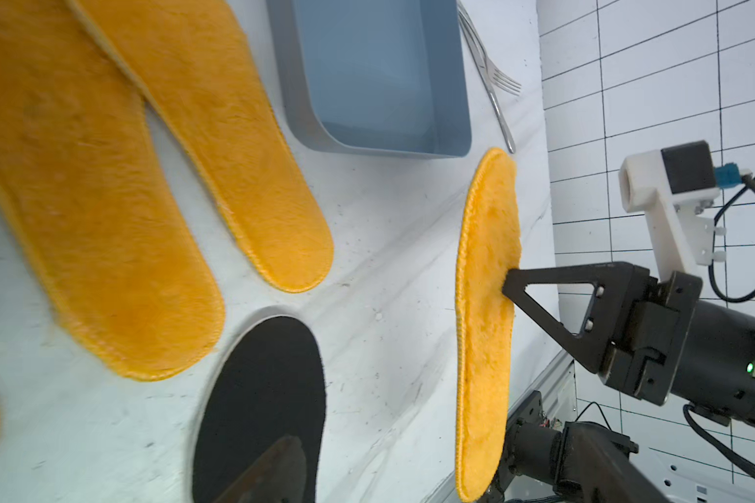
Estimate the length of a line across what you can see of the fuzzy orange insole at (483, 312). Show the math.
True span ≈ 22.3 cm
Edges: (469, 501), (497, 148)
Span in pixels = √((497 - 469)² + (501 - 148)²) = 354 px
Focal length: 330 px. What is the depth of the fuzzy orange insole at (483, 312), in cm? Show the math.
Distance = focal length × true span / span in pixels = 330 × 22.3 / 354 = 20.8 cm
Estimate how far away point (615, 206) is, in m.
0.63
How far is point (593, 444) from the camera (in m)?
0.09
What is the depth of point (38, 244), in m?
0.14
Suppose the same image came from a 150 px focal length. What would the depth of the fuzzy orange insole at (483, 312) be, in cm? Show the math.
Distance = focal length × true span / span in pixels = 150 × 22.3 / 354 = 9.4 cm
